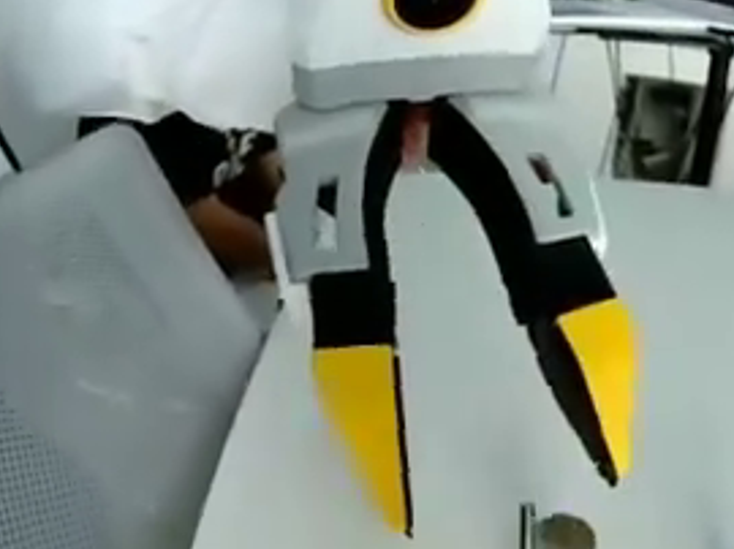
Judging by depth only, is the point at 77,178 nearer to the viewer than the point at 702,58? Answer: Yep
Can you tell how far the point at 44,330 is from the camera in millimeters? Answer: 250
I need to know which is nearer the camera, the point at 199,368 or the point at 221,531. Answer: point at 221,531
